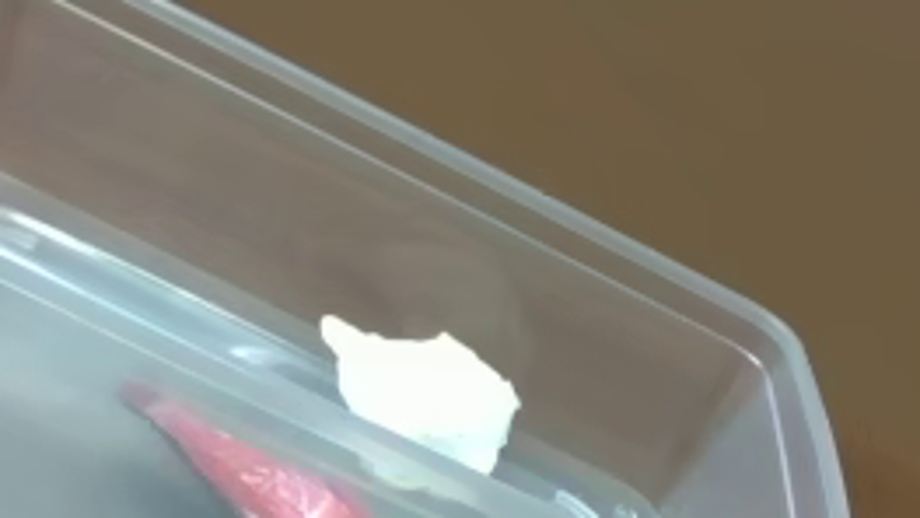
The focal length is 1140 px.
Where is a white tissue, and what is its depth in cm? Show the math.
Location: (421, 390)
Edges: (322, 338), (510, 424)
Span in the image = √((510 - 322)² + (424 - 338)²) = 207 px
Actual span ≈ 6.9 cm
Depth = focal length × actual span / span in the image = 1140 × 6.9 / 207 = 38.0 cm
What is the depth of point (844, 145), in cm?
58.6
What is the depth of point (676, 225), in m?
0.61
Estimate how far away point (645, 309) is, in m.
0.41
